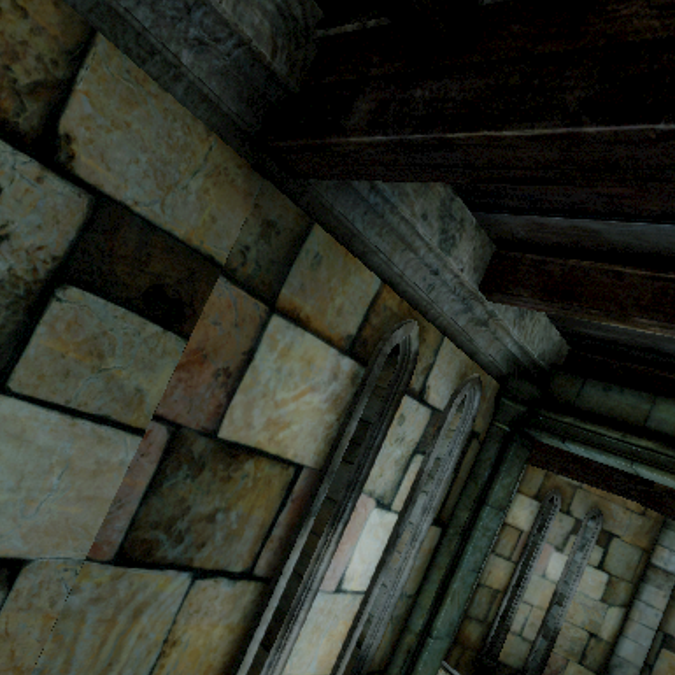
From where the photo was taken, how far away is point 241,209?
232cm

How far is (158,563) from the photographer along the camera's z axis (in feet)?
7.80

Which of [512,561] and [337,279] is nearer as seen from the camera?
[337,279]

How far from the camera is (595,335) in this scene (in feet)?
13.9

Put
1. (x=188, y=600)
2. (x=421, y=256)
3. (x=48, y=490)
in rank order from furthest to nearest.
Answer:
(x=421, y=256) → (x=188, y=600) → (x=48, y=490)

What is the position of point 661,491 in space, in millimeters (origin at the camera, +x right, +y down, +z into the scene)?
(3625, 1747, 6411)

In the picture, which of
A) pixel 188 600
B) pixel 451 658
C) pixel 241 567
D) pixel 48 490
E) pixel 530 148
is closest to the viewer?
pixel 530 148

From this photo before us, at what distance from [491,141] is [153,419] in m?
1.58

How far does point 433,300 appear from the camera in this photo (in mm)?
3401

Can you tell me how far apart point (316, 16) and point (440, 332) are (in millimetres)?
1983

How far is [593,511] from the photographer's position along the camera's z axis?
1117cm

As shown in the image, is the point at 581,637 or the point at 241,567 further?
the point at 581,637

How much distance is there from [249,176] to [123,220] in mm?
579

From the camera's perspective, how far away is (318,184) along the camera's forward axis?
254cm

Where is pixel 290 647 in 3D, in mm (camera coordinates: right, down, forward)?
(-276, 1794, 3118)

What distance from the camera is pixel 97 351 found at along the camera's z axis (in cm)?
199

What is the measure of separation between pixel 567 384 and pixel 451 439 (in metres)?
1.07

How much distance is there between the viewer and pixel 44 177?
1.76 metres

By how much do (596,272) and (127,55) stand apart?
96.6 inches

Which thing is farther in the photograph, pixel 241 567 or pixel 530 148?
pixel 241 567

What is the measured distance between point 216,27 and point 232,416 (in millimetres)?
1516

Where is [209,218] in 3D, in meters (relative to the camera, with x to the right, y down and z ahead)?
(-0.51, -0.47, 2.22)

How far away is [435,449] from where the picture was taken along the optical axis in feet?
12.5
